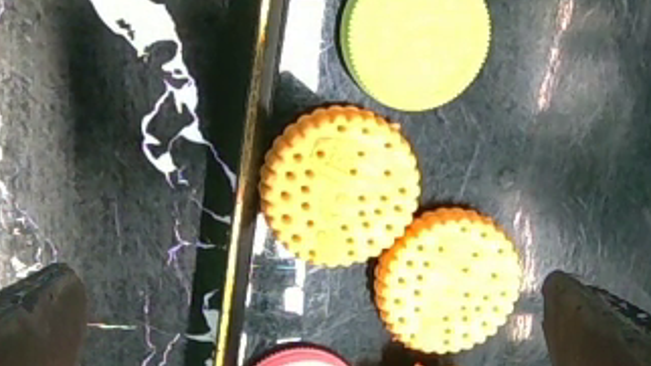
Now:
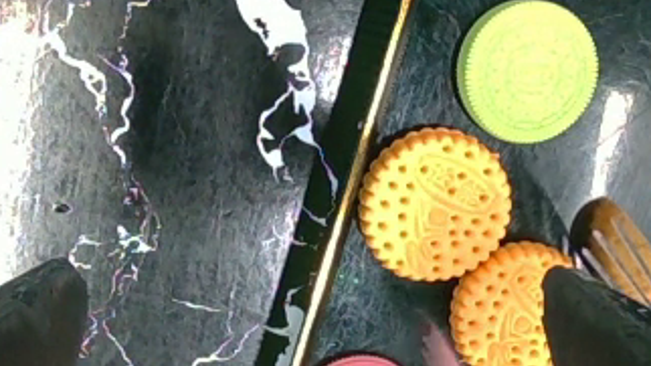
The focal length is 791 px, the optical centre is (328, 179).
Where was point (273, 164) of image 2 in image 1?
[165, 169]
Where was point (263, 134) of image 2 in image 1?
[148, 140]
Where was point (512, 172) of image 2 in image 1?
[417, 140]
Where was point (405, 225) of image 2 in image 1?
[310, 214]
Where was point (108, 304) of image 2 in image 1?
hidden
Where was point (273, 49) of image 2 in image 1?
[143, 50]
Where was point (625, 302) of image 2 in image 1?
on the gripper
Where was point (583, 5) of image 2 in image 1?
out of view
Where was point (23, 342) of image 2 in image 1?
on the gripper
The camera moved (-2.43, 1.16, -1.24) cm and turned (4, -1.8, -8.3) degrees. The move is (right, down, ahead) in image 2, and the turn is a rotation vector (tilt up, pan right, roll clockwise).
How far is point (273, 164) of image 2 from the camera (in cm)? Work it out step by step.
In image 1: (165, 169)
Lens distortion: small
Corrected for the turn = (165, 169) rotated by (-4, 1.8, 8.3) degrees = (190, 202)
Shift in x = 190 - 273 = -83 px
Pixels from centre = 190 - 328 = -138 px
Depth = (focal length * move right - pixels from centre * move ahead) / shift = (791 * (-2.43) - (-138) * (-1.24)) / (-83) = (-1922.13 - 171.12) / (-83) = -2093.25 / (-83) = 25.2 cm
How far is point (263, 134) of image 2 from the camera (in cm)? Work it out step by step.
In image 1: (148, 140)
Lens distortion: small
Corrected for the turn = (148, 140) rotated by (-4, 1.8, 8.3) degrees = (178, 172)
Shift in x = 178 - 263 = -85 px
Pixels from centre = 178 - 328 = -150 px
Depth = (focal length * move right - pixels from centre * move ahead) / shift = (791 * (-2.43) - (-150) * (-1.24)) / (-85) = (-1922.13 - 186) / (-85) = -2108.13 / (-85) = 24.8 cm
